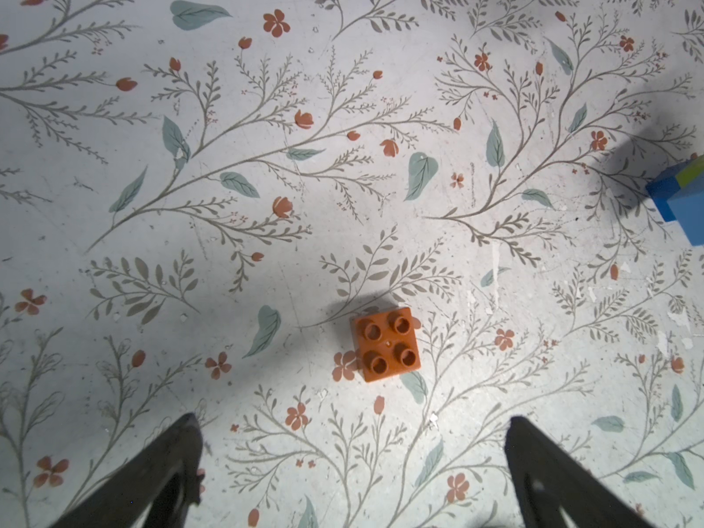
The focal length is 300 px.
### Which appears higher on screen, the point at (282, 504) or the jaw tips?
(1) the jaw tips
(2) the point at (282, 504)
1

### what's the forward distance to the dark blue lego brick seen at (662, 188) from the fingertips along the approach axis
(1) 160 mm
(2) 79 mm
1

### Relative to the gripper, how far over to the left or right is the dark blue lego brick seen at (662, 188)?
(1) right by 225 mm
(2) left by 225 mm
1

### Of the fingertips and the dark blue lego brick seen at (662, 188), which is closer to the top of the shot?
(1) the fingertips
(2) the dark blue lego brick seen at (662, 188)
2

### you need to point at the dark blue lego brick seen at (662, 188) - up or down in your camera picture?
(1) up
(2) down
1

